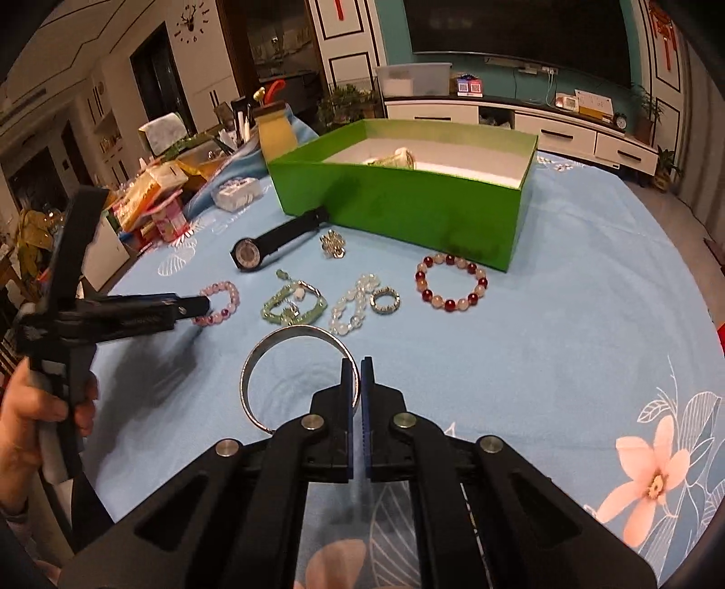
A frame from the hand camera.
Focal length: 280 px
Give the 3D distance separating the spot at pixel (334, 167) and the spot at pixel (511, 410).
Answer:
23.7cm
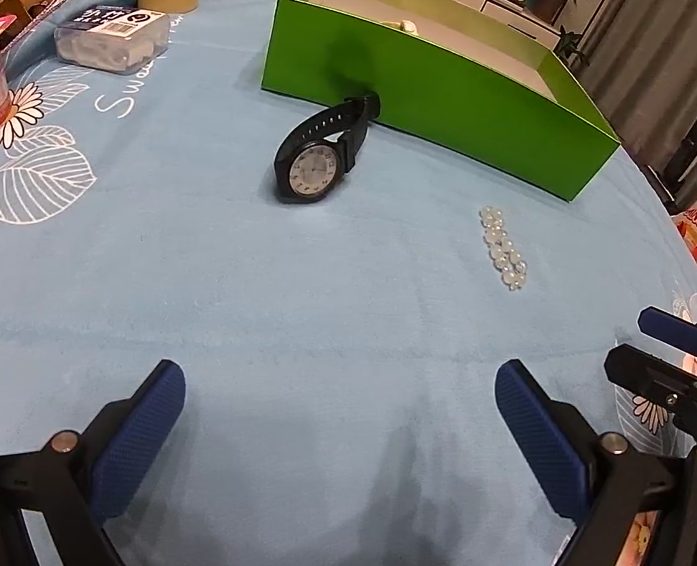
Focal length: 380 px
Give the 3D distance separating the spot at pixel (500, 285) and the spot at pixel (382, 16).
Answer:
33.0cm
